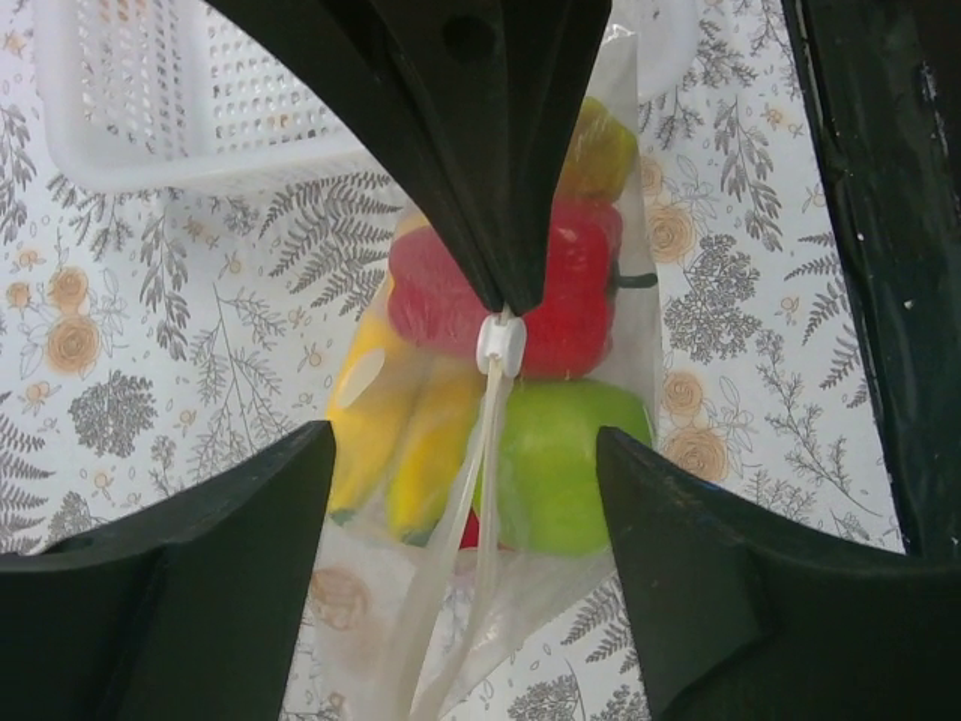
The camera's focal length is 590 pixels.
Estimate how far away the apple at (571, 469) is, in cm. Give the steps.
True span ~ 6.5 cm
Edges: (560, 554), (585, 378)
Apparent span = sqrt((585 - 560)**2 + (554 - 378)**2) = 178 px
Distance = focal length * true span / apparent span = 590 * 6.5 / 178 = 21.5 cm
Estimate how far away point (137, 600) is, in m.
0.064
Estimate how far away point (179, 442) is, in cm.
39.5
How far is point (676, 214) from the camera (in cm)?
38.7
